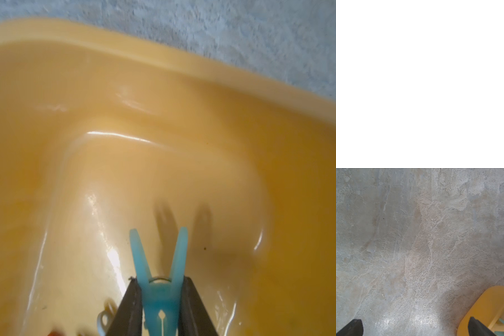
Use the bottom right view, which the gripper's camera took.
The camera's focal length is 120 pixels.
**How far ahead of your fingertips is the box at column 488, row 305, counting only the way the gripper faces? Answer in inches.**
2.8in more.

**The box at column 488, row 305 sideways from the fingers: how far? Answer in inches.**
Probably 4.5in to the right.

